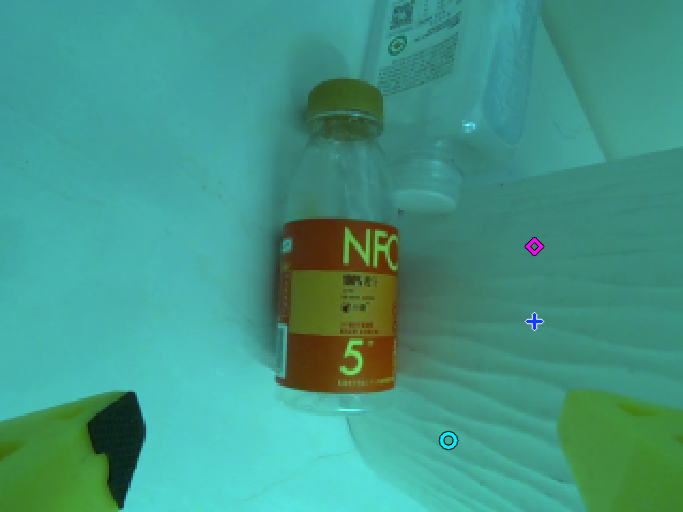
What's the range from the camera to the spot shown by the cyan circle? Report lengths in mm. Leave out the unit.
187
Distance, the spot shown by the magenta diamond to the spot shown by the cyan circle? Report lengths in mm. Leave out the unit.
94
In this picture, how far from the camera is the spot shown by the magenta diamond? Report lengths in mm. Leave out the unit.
184
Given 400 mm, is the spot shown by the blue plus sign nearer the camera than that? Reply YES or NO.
YES
